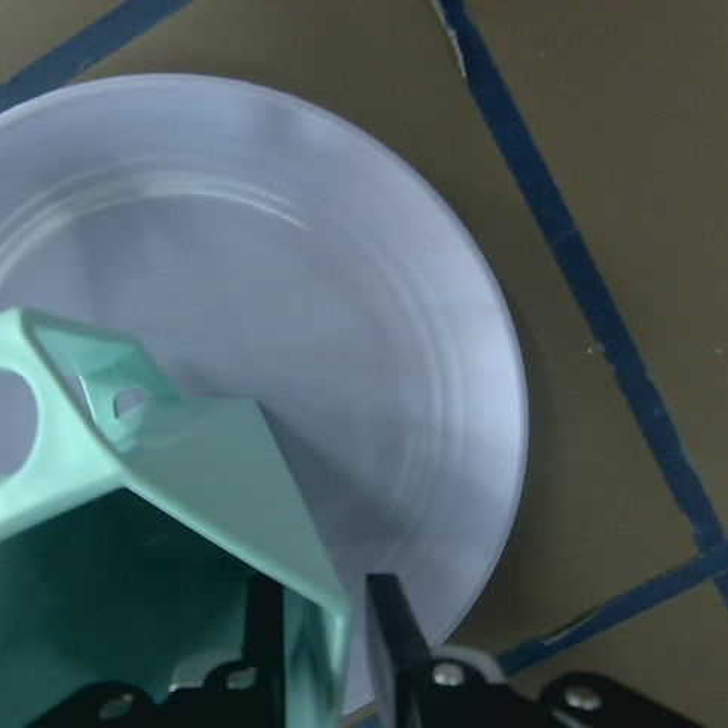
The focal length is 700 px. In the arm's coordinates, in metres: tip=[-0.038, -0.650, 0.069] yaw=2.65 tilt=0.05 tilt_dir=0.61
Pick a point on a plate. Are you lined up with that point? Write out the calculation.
Plate: at (296, 244)
Going straight down, the gripper lands at: (324, 619)
Error right in the image ≈ -0.005 m
Error up in the image ≈ 0.085 m
Image right, in the arm's axes = (cos(yaw), sin(yaw)) = (cos(2.65), sin(2.65)) = (-0.882, 0.472)
Image up, in the arm's axes = (-sin(yaw), cos(yaw)) = (-0.472, -0.882)
Move = error right × image right + error up × image up = -0.005 × (-0.882, 0.472) + 0.085 × (-0.472, -0.882) = (-0.036, -0.077) m
Target = tip + move = (-0.038, -0.650) + (-0.036, -0.077) = (-0.074, -0.727) m
Length of the move = √((-0.036)² + (-0.077)²) = 0.085 m
Lined up (within 0.02 m)? 0.085 ≥ 0.02, so no
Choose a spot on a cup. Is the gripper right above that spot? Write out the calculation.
Cup: at (131, 517)
Going straight down, the gripper lands at: (324, 619)
Error right in the image ≈ -0.058 m
Error up in the image ≈ 0.001 m
Image right, in the arm's axes = (cos(yaw), sin(yaw)) = (cos(2.65), sin(2.65)) = (-0.882, 0.472)
Image up, in the arm's axes = (-sin(yaw), cos(yaw)) = (-0.472, -0.882)
Move = error right × image right + error up × image up = -0.058 × (-0.882, 0.472) + 0.001 × (-0.472, -0.882) = (0.051, -0.028) m
Target = tip + move = (-0.038, -0.650) + (0.051, -0.028) = (0.013, -0.678) m
Length of the move = √(0.051² + (-0.028)²) = 0.058 m
Lined up (within 0.02 m)? 0.058 ≥ 0.02, so no
